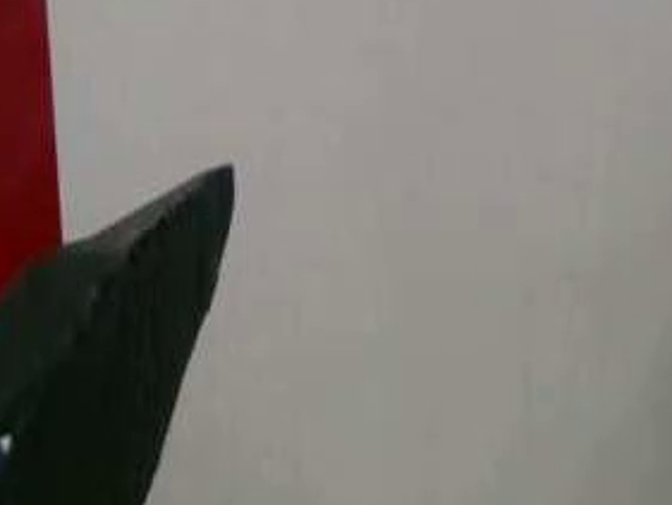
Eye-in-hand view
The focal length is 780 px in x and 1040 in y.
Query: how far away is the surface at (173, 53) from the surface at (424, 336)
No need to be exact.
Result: 203 millimeters
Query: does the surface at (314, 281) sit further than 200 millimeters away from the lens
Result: yes
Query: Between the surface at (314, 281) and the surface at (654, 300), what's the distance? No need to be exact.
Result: 210 millimeters
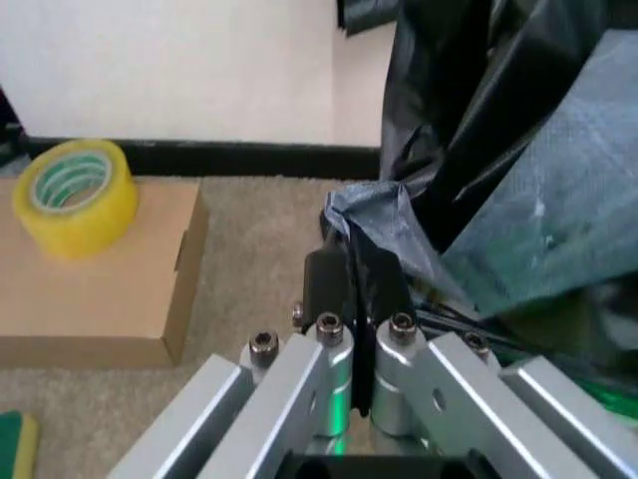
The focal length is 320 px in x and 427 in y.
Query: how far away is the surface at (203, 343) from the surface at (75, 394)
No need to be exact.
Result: 142 millimeters
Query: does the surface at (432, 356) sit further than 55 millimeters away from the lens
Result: yes
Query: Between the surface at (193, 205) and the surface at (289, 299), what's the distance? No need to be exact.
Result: 165 millimeters
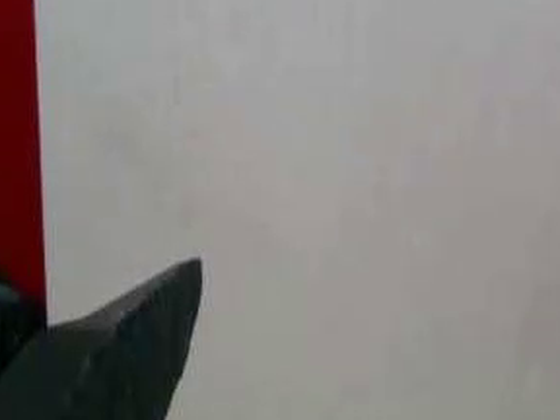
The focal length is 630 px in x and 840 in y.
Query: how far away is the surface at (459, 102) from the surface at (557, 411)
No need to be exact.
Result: 170 millimeters
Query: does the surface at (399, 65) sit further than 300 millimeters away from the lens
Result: yes
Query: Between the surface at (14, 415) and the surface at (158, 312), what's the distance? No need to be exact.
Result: 30 millimeters
